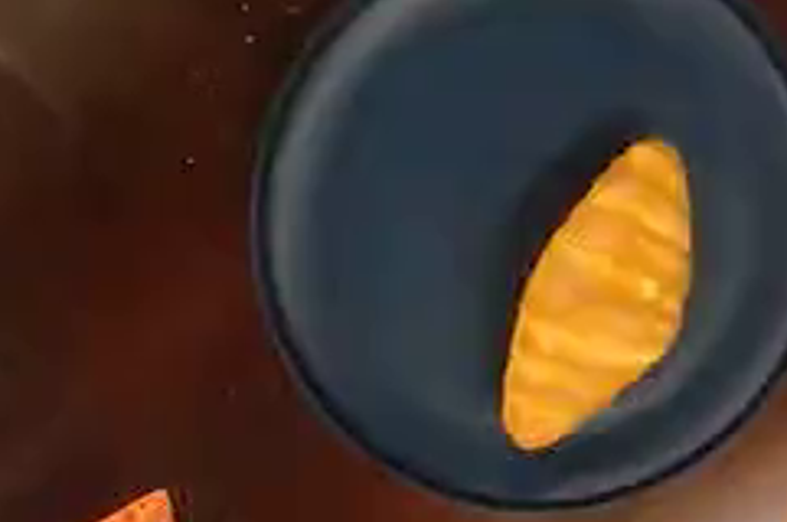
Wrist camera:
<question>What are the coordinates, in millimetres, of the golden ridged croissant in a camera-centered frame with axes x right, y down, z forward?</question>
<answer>49, -22, 327</answer>
